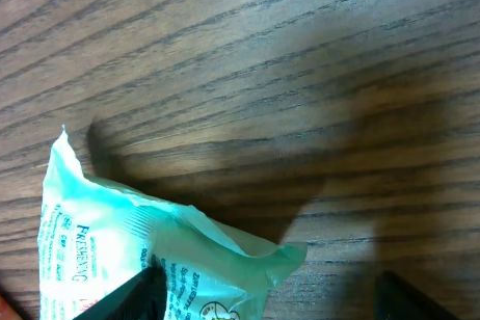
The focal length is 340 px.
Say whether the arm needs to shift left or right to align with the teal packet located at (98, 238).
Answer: Left
